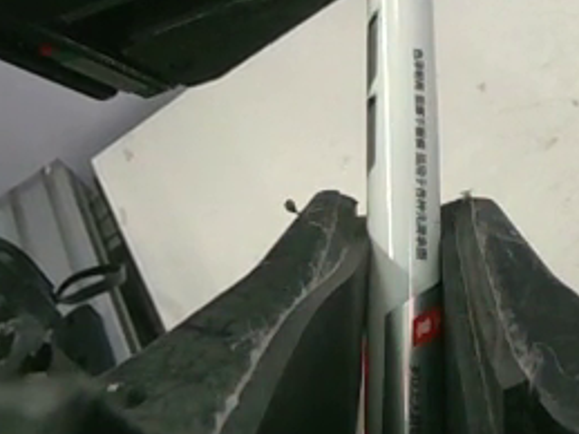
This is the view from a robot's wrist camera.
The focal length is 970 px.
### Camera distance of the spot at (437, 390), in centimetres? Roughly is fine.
12 centimetres

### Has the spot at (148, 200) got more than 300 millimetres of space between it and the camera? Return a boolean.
true

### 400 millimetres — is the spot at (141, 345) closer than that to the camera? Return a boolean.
false

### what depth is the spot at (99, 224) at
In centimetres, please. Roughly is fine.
73 centimetres

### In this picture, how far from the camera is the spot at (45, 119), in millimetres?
790 millimetres

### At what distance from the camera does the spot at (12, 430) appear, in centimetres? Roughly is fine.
3 centimetres

